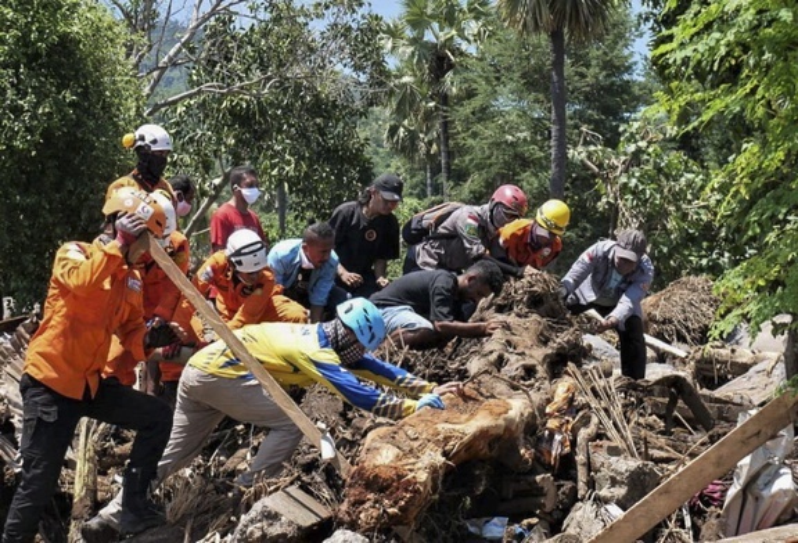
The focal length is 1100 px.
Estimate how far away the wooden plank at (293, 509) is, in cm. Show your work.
Endpoints: (262, 499), (332, 514)
Physical span ~ 39.8 cm
Span in pixels = sqrt((332 - 262)**2 + (514 - 499)**2) = 72 px
Distance = focal length * physical span / span in pixels = 1100 * 39.8 / 72 = 608.1 cm
